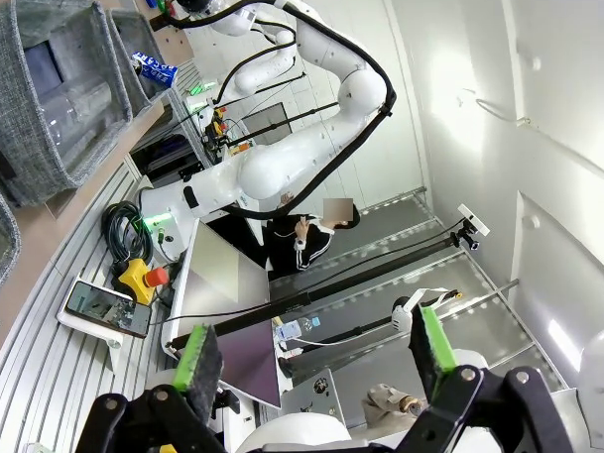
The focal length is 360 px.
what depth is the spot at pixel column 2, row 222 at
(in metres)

Roughly 0.212 m.

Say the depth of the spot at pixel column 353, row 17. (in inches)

It's roughly 113.2 in from the lens.

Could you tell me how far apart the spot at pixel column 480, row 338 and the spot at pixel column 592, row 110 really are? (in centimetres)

~189.8 cm

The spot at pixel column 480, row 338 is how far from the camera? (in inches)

Roughly 97.9 in from the viewpoint.

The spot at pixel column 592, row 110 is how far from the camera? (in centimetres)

I'd estimate 124.8 cm.

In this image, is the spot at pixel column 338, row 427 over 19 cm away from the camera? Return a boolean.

true

